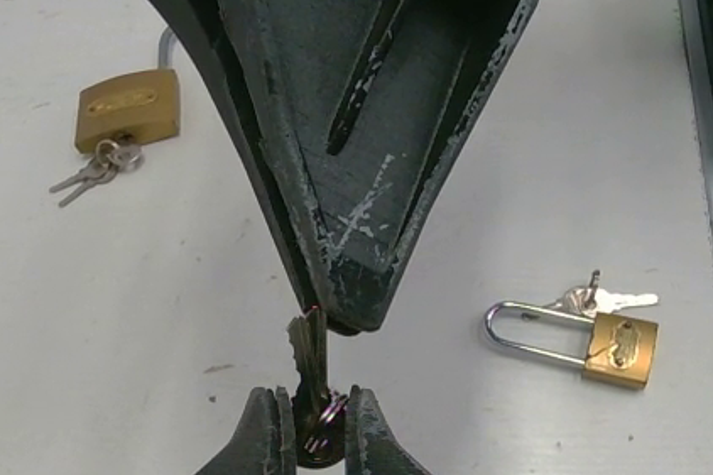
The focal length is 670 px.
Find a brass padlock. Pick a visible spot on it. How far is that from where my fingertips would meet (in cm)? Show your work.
Where the fingertips would meet: pixel (325, 406), depth ≈ 14.9 cm
Brass padlock: pixel (619, 357), depth ≈ 28.1 cm
Forward = object depth - fingertip depth = 28.1 - 14.9 = 13.2 cm
Right of the fingertips ≈ 12.5 cm
Down from the fingertips ≈ -0.5 cm
Straight-line distance = √(forward² + right² + down²) = √(13.2² + 12.5² + (-0.5)²) = 18.2 cm
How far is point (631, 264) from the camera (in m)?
0.312
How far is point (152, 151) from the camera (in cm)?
41.9
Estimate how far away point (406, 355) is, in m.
0.315
